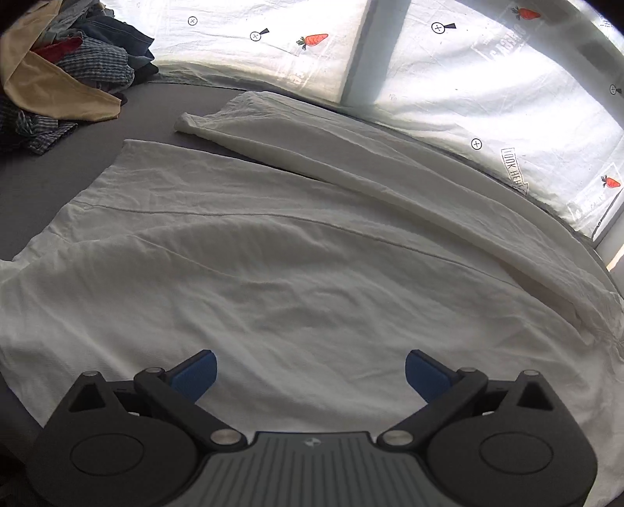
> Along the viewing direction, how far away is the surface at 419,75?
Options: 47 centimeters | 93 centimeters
47 centimeters
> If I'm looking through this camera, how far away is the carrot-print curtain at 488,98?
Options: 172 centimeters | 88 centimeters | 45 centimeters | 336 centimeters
45 centimeters
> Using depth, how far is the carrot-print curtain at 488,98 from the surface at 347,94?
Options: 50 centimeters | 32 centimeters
32 centimeters
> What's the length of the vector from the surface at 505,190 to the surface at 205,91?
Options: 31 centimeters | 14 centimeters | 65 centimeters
65 centimeters
